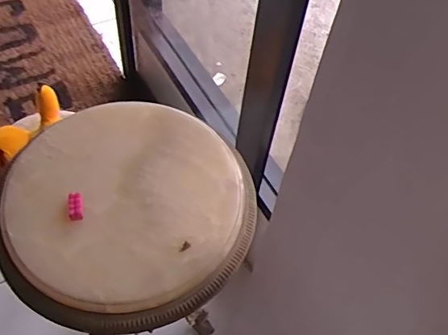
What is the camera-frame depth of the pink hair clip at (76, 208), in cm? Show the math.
Edge pixels: (75, 192), (75, 220)
Real span across the line of sight ≈ 4.5 cm
Span in pixels = 220 - 192 = 28 px
Focal length ≈ 470 px
Distance = focal length · real span / span in pixels = 470 · 4.5 / 28 = 75.5 cm
